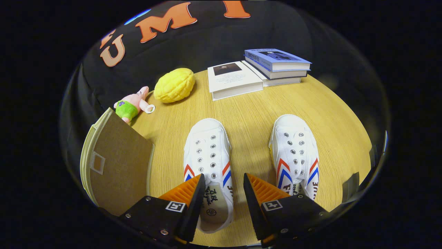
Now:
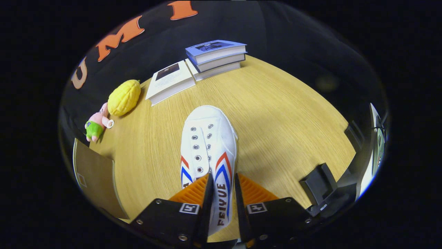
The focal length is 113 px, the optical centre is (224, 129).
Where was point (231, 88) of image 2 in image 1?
[299, 101]
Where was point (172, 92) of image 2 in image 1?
[239, 91]
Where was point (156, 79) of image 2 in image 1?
[215, 74]
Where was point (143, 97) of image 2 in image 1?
[198, 89]
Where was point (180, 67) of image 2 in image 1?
[241, 68]
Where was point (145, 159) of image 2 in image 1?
hidden
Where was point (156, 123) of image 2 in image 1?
[224, 120]
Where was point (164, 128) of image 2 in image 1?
[235, 126]
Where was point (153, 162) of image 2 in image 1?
hidden
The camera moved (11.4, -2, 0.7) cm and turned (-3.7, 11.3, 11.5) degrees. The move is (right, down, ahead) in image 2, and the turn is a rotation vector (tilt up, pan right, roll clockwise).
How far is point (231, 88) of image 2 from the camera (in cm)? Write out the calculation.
Same point in image 1: (299, 101)
Lens distortion: too large to triangulate
Depth ~ 27.9 cm
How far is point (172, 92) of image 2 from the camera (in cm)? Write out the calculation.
Same point in image 1: (239, 91)
Lens distortion: too large to triangulate
Depth ~ 30.4 cm
